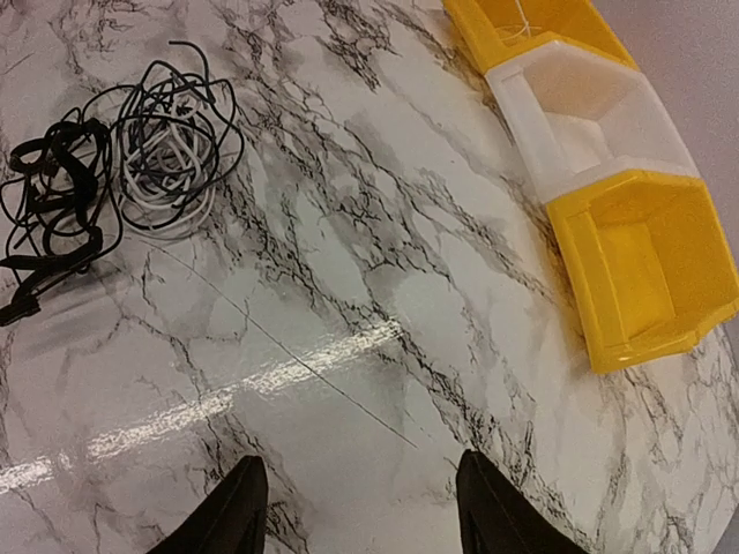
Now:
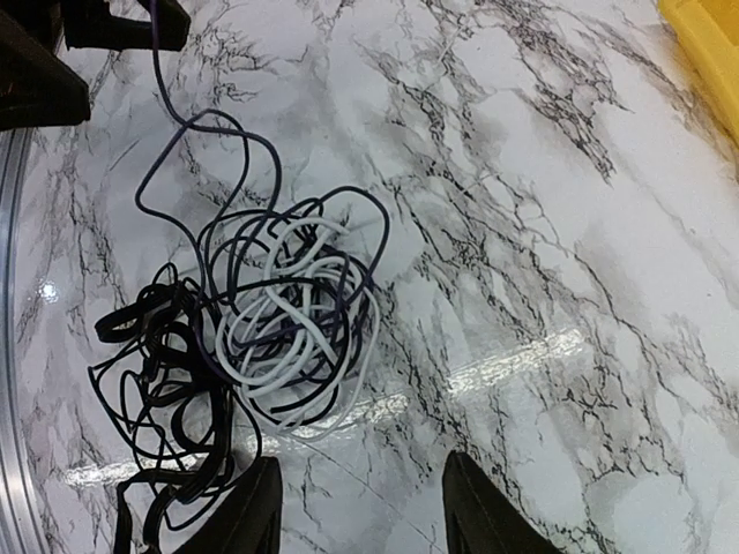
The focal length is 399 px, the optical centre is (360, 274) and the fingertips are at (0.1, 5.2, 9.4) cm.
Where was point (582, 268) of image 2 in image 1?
[349, 135]
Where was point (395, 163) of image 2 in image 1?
[225, 71]
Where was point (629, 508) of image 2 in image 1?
[406, 295]
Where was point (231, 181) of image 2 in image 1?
[107, 78]
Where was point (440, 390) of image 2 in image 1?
[246, 200]
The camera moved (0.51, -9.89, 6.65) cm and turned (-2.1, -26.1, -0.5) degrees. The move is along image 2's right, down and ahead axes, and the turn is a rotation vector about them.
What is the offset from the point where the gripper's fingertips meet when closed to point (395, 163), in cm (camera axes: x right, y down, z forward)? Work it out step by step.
Match in image 1: (225, 71)
Lens distortion: too large to triangulate
Depth by eye ~ 19.2 cm
Right of the camera ~ 1.7 cm
Down from the camera ~ -5.5 cm
From the fingertips = (right, down, depth) - fingertips = (1.7, -5.5, 19.2) - (0.1, 5.2, 9.4) = (1.6, -10.7, 9.8) cm
Between the fingers? no
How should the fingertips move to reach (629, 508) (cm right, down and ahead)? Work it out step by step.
Match in image 1: (406, 295)
Lens distortion: too large to triangulate
Depth by eye ~ 12.7 cm
Right of the camera ~ 12.0 cm
Down from the camera ~ 10.4 cm
From the fingertips = (right, down, depth) - fingertips = (12.0, 10.4, 12.7) - (0.1, 5.2, 9.4) = (11.9, 5.2, 3.3) cm
Between the fingers? no
